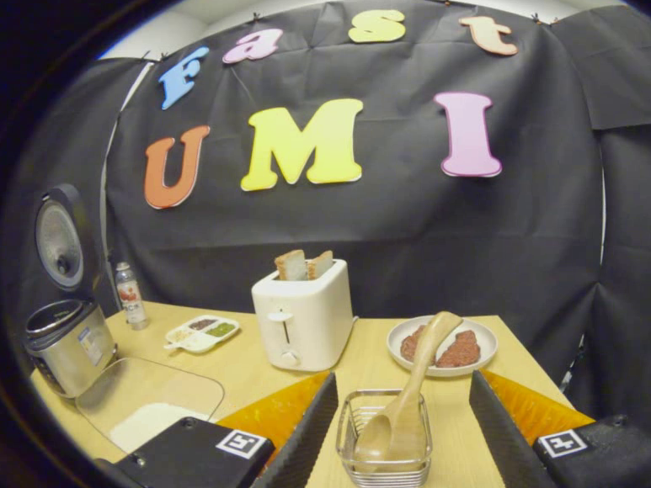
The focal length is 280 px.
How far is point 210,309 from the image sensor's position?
0.83m

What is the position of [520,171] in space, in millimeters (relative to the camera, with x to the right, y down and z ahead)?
(523, -254, 591)

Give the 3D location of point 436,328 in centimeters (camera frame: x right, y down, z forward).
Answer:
(11.4, 10.1, 25.4)

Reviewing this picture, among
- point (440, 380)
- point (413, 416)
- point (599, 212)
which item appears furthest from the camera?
point (599, 212)

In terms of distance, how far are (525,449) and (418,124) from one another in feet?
2.57

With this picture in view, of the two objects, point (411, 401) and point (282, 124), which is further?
point (282, 124)

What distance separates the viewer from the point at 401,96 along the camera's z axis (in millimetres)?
668

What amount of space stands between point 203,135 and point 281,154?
1.093ft

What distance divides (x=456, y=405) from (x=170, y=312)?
0.80 m

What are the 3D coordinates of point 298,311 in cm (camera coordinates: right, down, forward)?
(-4.3, 11.2, 39.2)

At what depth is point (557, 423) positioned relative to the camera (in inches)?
2.02

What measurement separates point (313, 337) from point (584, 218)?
83.0 cm

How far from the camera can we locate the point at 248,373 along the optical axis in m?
0.41

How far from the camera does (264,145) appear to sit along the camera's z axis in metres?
0.76

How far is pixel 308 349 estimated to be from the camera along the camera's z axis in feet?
1.31

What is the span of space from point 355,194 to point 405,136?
229mm

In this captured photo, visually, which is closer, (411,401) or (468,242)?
(411,401)

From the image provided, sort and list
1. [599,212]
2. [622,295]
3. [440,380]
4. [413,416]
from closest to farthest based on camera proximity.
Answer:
[413,416] → [440,380] → [622,295] → [599,212]

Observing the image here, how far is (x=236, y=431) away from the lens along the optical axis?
2.85 inches

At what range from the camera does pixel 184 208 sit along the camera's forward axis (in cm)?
82.0

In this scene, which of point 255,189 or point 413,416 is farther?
point 255,189

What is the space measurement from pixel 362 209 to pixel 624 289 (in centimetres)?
82.1

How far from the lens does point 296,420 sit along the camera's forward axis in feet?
0.30
